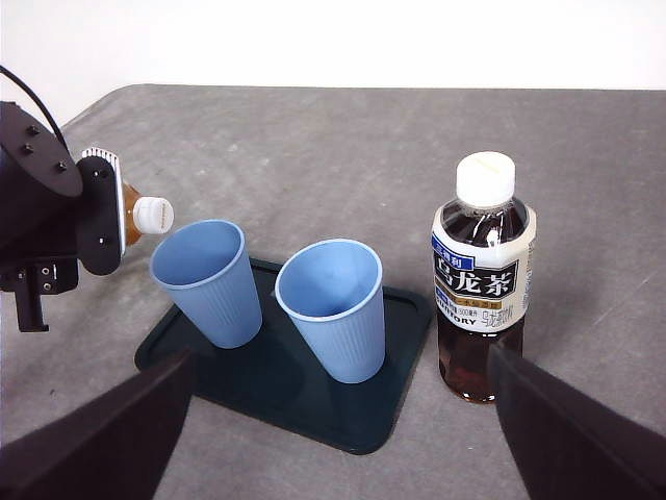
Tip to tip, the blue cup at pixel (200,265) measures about 5 inches.
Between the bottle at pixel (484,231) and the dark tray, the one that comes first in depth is the bottle.
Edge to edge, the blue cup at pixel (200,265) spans 3 inches.
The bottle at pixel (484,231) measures 2 inches across.
